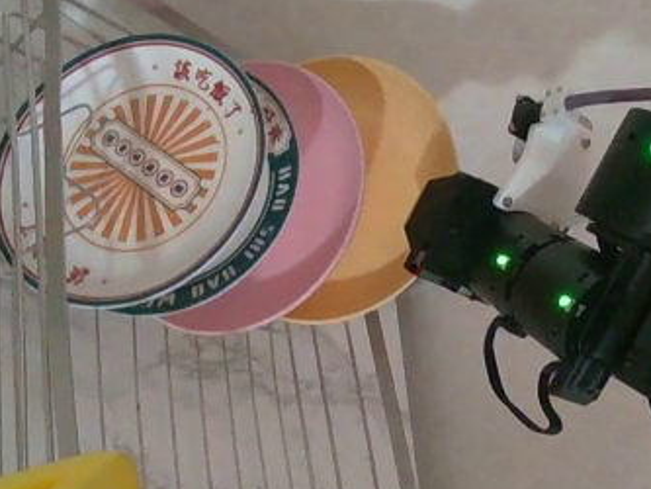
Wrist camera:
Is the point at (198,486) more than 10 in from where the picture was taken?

yes

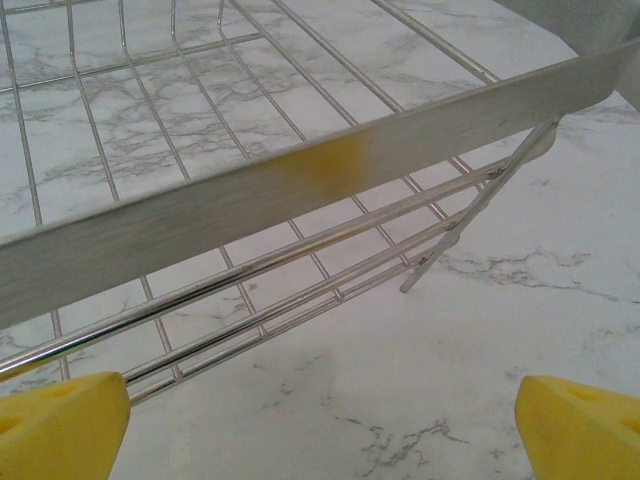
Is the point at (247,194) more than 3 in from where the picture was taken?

no

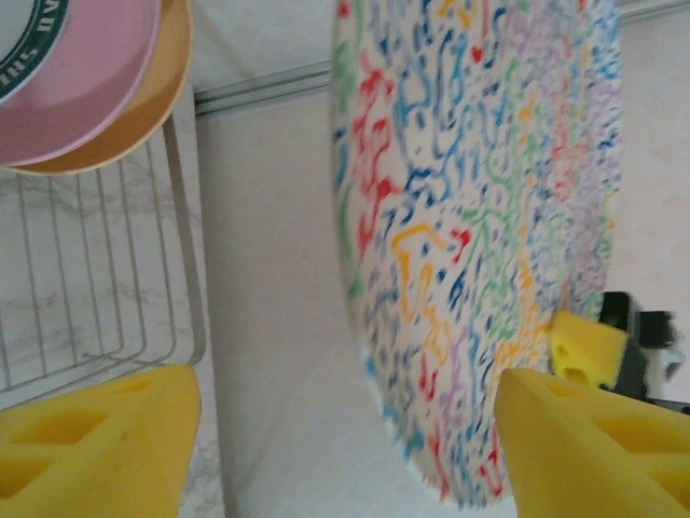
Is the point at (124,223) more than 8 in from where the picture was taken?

yes

